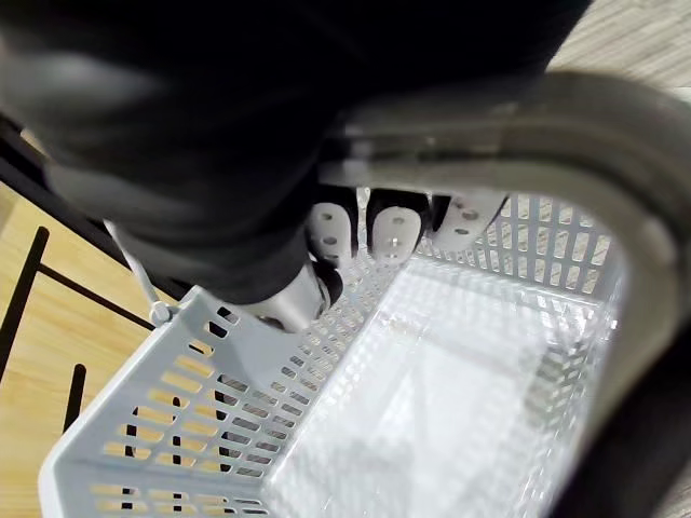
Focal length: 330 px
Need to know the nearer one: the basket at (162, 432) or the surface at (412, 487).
Looks like the basket at (162, 432).
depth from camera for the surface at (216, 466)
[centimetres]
27.1 centimetres, roughly.
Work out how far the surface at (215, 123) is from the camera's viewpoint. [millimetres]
Approximately 54 millimetres.
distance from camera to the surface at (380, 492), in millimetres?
Around 297 millimetres.
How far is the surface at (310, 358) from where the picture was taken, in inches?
12.9 inches.
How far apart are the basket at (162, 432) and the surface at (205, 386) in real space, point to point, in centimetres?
Somewhere around 3.9 centimetres.
